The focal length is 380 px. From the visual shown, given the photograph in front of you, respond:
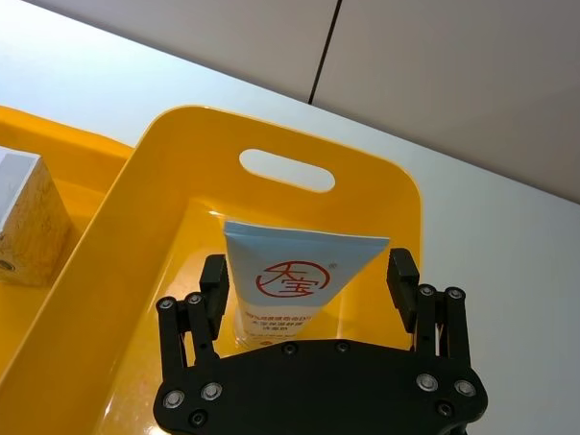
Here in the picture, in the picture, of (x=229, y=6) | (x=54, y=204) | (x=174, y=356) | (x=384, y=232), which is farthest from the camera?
(x=229, y=6)

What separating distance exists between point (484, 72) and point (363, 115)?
0.144 meters

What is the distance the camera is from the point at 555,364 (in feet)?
1.169

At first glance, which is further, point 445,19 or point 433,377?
point 445,19

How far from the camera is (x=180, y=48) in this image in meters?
0.474

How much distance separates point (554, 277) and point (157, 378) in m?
0.412

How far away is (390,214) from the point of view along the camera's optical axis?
31.1 cm

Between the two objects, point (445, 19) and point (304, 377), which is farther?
point (445, 19)

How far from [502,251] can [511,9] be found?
9.35 inches

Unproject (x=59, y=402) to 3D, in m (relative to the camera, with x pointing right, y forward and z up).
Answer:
(-0.134, 0.219, -0.108)

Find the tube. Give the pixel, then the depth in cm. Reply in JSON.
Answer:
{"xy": [302, 283], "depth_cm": 17.9}

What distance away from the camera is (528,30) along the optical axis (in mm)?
326

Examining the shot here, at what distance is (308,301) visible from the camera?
19.4cm

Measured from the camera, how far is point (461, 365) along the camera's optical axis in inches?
4.51

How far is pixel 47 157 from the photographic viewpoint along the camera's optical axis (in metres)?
0.313

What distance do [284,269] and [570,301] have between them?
0.383 meters

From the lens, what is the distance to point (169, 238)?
1.079ft

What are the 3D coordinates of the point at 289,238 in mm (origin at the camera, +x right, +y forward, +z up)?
(0, 156, -9)
